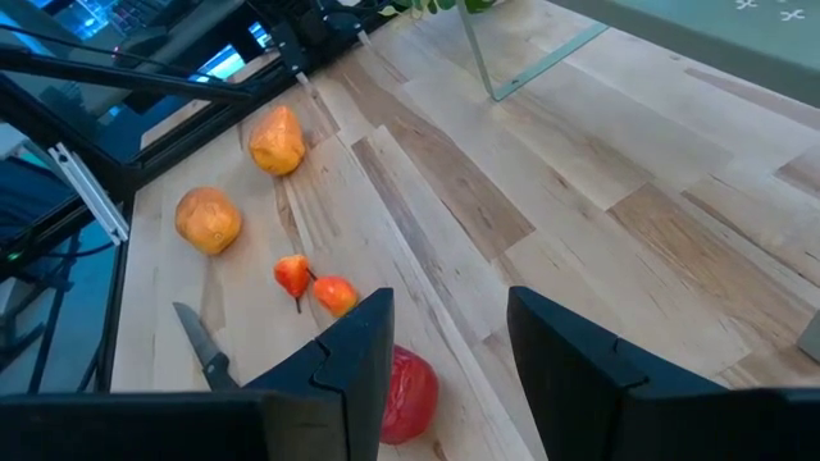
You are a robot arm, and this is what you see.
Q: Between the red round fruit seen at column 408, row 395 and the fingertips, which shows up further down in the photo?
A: the red round fruit seen at column 408, row 395
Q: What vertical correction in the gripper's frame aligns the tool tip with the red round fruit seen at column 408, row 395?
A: 0.11 m down
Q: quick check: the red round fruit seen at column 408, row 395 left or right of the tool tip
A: left
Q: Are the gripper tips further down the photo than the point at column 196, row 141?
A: yes
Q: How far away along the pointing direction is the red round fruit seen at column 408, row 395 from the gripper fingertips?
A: 0.08 m
